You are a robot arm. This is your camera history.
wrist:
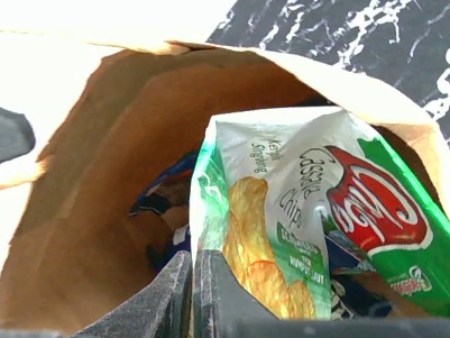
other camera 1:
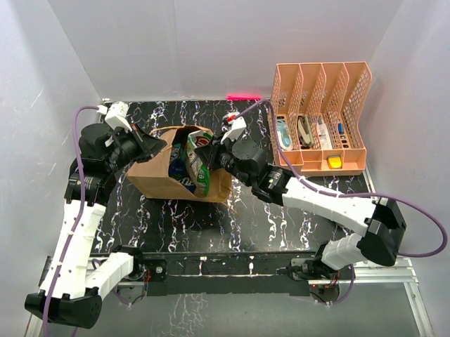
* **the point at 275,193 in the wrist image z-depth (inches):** 7.6
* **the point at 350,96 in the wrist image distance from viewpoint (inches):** 6.5
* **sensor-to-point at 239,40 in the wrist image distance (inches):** 27.4
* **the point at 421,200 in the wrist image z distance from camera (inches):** 5.9
